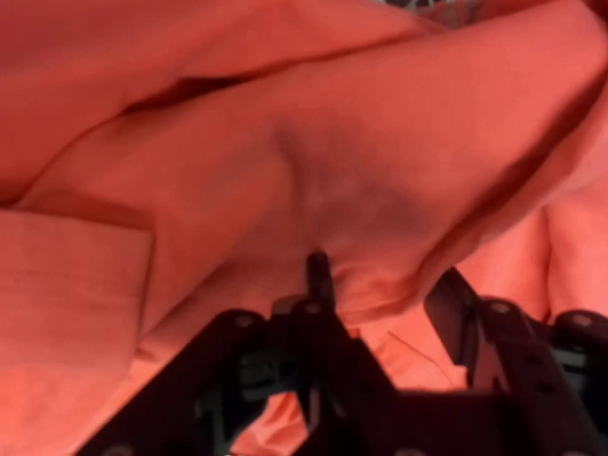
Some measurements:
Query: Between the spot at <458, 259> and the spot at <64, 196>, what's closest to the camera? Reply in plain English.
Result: It's the spot at <64, 196>.
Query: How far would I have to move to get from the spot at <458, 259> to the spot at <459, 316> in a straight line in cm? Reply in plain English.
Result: roughly 3.0cm
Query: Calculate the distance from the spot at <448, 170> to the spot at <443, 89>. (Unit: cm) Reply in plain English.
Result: I'd say 2.5cm.
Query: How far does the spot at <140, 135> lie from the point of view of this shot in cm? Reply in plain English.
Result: 13.6cm.
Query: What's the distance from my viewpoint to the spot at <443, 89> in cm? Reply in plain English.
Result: Estimated at 14.7cm.
